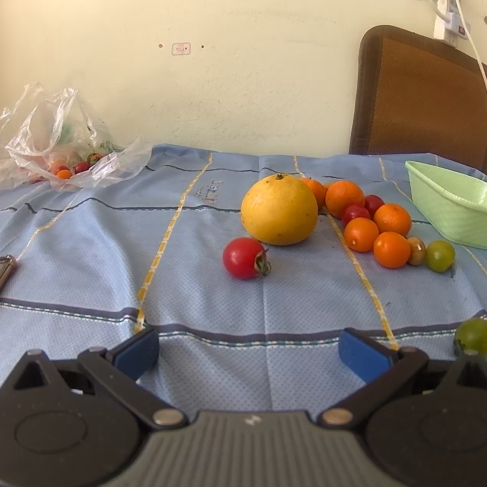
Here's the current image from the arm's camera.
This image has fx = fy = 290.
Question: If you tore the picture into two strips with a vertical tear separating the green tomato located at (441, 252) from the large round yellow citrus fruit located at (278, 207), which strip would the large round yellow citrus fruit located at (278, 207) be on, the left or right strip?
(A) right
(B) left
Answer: B

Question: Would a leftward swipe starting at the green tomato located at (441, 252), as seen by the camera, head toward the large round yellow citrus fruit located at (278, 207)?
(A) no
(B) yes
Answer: B

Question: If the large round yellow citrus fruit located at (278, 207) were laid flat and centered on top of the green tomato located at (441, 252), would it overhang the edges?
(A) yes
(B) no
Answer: A

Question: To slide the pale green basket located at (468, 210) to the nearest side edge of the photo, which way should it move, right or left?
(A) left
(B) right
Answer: B

